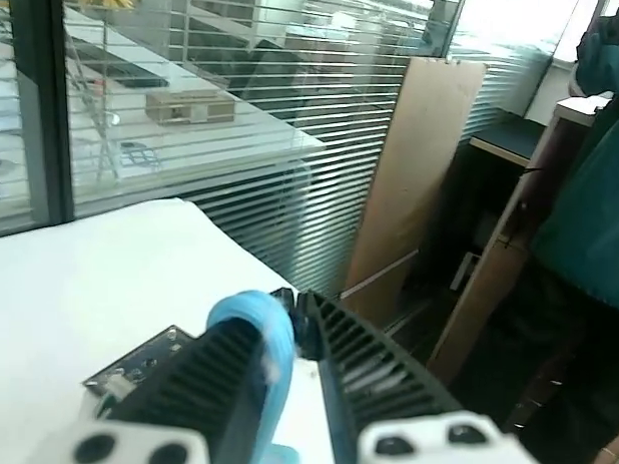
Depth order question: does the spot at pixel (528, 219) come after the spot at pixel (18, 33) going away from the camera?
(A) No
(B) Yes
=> B
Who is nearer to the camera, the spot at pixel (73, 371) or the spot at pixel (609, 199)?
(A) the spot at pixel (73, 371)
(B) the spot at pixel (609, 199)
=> A
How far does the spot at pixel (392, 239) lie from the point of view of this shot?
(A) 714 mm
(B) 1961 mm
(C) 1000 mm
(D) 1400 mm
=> D
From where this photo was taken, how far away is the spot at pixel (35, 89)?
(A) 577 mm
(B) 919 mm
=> A
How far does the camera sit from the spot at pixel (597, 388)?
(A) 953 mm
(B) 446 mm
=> A
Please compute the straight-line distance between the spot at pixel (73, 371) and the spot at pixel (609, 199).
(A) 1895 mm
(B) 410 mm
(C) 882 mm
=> C
